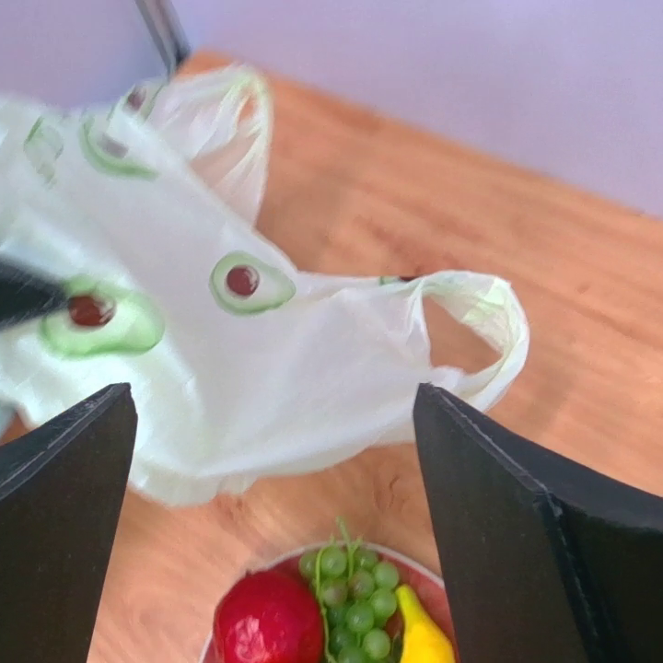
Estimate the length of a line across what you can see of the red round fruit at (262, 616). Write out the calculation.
Actual span: about 7.2 cm
Edges: (215, 616), (320, 616)
Span in the image = 320 - 215 = 105 px
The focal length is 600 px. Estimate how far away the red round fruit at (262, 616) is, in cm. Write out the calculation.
Depth = focal length * actual span / span in the image = 600 * 7.2 / 105 = 41.1 cm
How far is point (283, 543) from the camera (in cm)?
48.4
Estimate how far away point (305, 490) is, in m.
0.50
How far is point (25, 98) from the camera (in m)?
0.68
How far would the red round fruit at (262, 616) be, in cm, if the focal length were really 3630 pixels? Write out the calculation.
Depth = focal length * actual span / span in the image = 3630 * 7.2 / 105 = 248.9 cm
